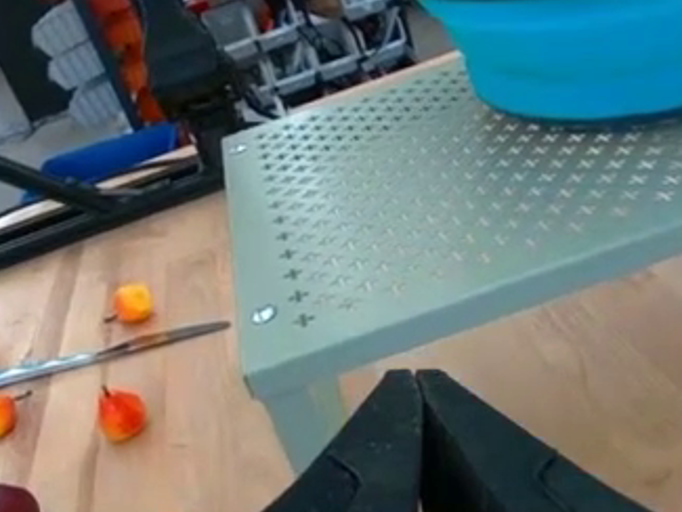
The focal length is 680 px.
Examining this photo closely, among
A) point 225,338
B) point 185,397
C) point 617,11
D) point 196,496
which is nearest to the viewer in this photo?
point 617,11

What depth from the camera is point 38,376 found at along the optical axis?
53.3 cm

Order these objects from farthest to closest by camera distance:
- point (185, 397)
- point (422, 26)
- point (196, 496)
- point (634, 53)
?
point (422, 26), point (185, 397), point (196, 496), point (634, 53)

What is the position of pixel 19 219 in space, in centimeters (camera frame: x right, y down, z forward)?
(-39.9, -4.5, 84.3)

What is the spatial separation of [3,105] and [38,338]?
4535 mm

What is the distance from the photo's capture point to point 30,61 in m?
3.937

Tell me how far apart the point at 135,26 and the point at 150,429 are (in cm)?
250.6

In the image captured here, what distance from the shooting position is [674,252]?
0.216m

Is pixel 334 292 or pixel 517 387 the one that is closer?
pixel 334 292

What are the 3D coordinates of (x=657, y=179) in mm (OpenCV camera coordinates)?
(110, -27, 236)

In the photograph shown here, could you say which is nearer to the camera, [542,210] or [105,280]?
[542,210]

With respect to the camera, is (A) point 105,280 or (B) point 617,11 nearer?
(B) point 617,11

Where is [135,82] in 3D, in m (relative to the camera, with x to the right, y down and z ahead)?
(-0.826, -0.693, 2.747)

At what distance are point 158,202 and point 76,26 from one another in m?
2.235

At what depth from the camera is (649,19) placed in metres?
0.213

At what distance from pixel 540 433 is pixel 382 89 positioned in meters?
0.210

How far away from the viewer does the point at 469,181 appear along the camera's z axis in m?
0.276

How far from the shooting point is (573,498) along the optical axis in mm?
63

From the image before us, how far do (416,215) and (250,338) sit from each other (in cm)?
8.3

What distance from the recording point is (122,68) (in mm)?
2695

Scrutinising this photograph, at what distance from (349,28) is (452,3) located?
2.239 meters

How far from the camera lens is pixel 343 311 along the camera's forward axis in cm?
22.3

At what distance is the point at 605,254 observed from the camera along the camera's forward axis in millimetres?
212
